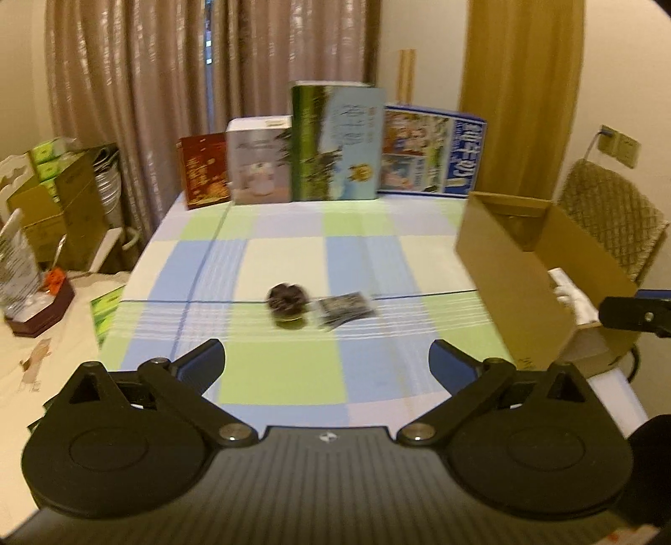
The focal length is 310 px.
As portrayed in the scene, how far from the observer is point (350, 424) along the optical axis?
0.31 metres

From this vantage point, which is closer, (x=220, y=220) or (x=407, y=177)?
(x=220, y=220)

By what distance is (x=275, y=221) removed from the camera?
0.64 m

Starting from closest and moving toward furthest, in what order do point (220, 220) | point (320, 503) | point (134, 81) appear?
point (320, 503), point (220, 220), point (134, 81)

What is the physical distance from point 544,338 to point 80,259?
1334 millimetres

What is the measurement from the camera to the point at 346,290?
19.15 inches

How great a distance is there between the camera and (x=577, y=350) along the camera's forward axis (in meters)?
0.27

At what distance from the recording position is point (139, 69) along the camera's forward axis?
3.595 ft

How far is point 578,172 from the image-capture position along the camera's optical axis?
74.7 centimetres

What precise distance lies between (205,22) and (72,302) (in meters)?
1.30

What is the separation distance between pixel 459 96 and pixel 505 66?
18.8 cm

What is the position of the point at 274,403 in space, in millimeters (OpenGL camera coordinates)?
(-59, -155, -323)

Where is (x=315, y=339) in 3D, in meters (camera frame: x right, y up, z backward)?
(-0.017, -0.098, -0.406)

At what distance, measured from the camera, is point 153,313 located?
0.42m

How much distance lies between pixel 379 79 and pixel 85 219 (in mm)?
1455

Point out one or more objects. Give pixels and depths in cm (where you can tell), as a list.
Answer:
- open cardboard box (505, 268): 39.8 cm
- quilted chair (612, 218)
- checked tablecloth (289, 369): 36.4 cm
- small dark packet (346, 307): 42.8 cm

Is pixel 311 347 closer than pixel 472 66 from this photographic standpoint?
Yes

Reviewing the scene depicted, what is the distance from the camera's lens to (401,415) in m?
0.32
